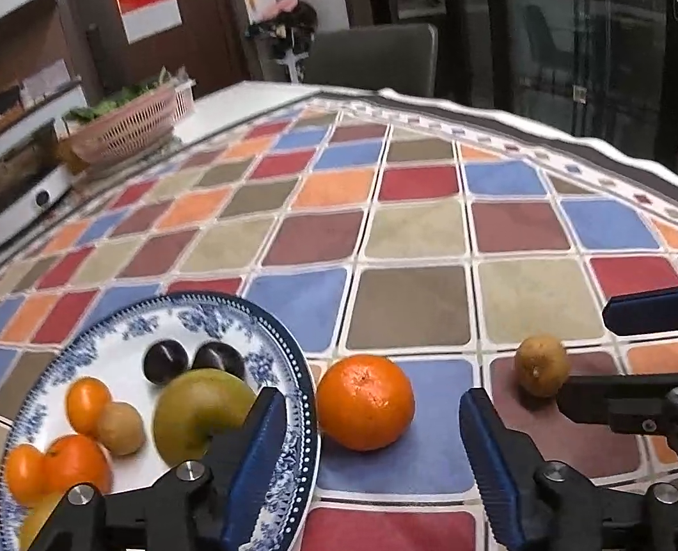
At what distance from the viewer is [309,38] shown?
183.8 centimetres

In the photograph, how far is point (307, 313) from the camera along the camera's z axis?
23.0cm

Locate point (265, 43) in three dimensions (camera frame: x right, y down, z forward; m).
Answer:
(-0.438, -1.307, 1.918)

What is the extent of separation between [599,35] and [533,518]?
1.34 metres

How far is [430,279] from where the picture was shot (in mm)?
232

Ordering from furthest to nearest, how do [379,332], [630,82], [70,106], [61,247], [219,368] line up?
[70,106] > [630,82] > [61,247] > [379,332] > [219,368]

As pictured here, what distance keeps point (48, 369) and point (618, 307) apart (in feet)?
1.12

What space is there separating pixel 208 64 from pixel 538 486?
249.0cm

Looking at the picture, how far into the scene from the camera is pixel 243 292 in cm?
25.9

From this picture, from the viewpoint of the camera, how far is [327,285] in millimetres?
246

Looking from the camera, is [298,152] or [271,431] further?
[298,152]

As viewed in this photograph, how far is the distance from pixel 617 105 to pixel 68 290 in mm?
1392

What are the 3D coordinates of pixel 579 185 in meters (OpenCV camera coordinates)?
(0.204, -0.080, 0.286)

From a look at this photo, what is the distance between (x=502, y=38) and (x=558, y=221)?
1.28 meters

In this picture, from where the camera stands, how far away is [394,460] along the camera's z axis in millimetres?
150

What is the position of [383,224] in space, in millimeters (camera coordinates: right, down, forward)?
(32, -37, 288)

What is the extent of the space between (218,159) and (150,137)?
22.4cm

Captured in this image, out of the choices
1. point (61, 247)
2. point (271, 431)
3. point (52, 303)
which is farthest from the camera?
point (61, 247)

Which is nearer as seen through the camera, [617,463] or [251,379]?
[617,463]

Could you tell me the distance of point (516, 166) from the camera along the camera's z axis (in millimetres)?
328

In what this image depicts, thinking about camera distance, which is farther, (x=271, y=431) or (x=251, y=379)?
(x=251, y=379)

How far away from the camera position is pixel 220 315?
226mm

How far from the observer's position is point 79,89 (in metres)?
1.34
